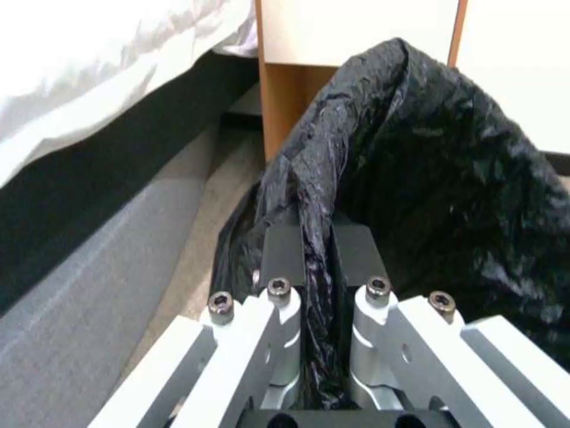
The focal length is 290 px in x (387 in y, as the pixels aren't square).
[request] Which lies at a shorter distance from the camera: point (474, 40) or point (37, 34)?
Options: point (37, 34) | point (474, 40)
[reply] point (37, 34)
[request] In this picture, how far from the camera is point (269, 74)?
Options: 135.3 centimeters | 67.1 centimeters | 16.5 centimeters | 33.3 centimeters
[reply] 67.1 centimeters
[request] What's the depth to point (103, 31)?
Options: 31.6 centimeters | 53.5 centimeters
[reply] 31.6 centimeters
[request] Measure point (103, 31) to point (78, 246), straight line.
Options: 14.2 centimeters | 21.8 centimeters | 33.4 centimeters
[reply] 21.8 centimeters
